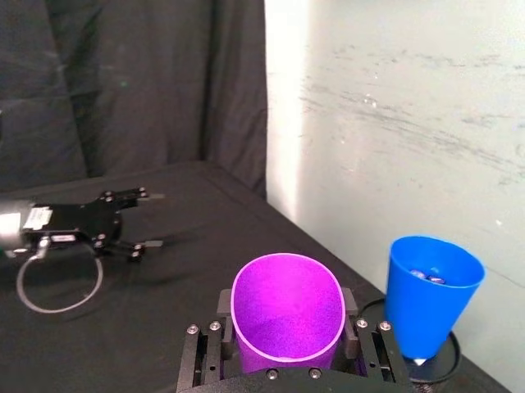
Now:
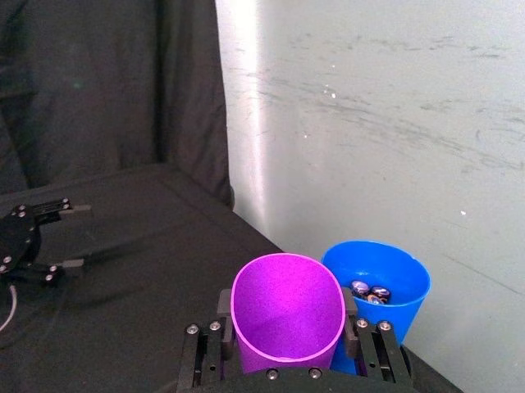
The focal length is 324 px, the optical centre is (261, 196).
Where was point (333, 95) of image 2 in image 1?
[374, 104]
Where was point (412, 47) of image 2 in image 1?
[456, 63]
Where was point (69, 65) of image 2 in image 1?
[131, 67]
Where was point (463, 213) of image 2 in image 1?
[497, 222]
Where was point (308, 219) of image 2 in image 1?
[339, 221]
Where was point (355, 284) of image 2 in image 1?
[413, 272]
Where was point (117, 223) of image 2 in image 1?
[171, 213]
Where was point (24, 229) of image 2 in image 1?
[111, 212]
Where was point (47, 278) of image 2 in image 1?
[134, 255]
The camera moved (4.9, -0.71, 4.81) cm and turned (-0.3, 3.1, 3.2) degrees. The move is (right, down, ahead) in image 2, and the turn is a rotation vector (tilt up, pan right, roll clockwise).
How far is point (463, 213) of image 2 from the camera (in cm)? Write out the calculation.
In image 1: (497, 222)
Lens distortion: small
Corrected for the turn = (497, 222) rotated by (0.3, -3.1, -3.2) degrees = (472, 207)
Disparity in x = 472 - 463 = 9 px, too small to triangulate
Estimated depth: about 52.5 cm
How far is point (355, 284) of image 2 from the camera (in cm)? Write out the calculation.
In image 1: (413, 272)
Lens distortion: small
Corrected for the turn = (413, 272) rotated by (0.3, -3.1, -3.2) degrees = (396, 261)
Disparity in x = 396 - 355 = 41 px
Pixels from centre = 396 - 261 = 135 px
Depth = (focal length * move right - pixels from centre * move ahead) / disparity = (324 * 4.9 - 135 * 4.81) / 41 = (1587.6 - 649.35) / 41 = 938.25 / 41 = 22.9 cm
